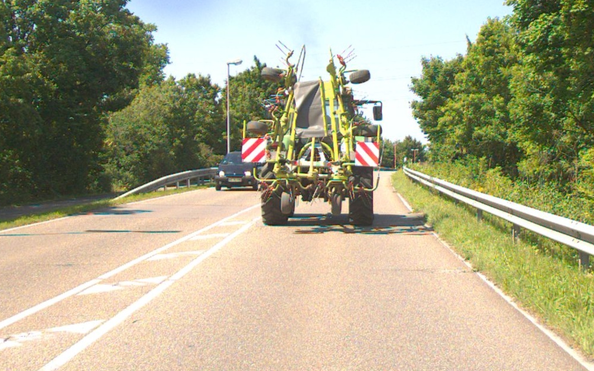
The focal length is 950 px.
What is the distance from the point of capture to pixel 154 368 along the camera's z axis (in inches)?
267

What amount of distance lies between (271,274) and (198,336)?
3815 millimetres

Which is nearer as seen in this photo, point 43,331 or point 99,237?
point 43,331

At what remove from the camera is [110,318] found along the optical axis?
28.5ft

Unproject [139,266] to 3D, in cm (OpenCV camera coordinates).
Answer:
(-204, 100, 1250)

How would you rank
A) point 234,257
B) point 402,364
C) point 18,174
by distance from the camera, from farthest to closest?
point 18,174
point 234,257
point 402,364

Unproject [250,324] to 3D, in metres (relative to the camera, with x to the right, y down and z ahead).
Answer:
(-0.40, 1.15, 8.36)

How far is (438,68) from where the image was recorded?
204ft

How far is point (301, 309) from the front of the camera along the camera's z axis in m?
9.05

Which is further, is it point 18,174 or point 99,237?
point 18,174

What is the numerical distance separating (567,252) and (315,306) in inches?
165

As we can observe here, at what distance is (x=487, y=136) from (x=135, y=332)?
136ft

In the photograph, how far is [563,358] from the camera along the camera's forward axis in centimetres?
706

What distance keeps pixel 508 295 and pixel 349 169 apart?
766 centimetres

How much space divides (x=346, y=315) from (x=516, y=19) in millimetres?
15901

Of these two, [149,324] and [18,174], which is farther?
[18,174]

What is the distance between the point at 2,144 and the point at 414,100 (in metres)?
36.2

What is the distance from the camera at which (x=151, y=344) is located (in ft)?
24.6

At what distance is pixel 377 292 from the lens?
10.2m

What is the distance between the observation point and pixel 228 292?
10.2 meters

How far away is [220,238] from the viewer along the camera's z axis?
16448 mm

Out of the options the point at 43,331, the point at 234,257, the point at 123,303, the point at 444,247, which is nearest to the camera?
the point at 43,331

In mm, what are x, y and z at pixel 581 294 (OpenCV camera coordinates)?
(2499, 915, 8326)
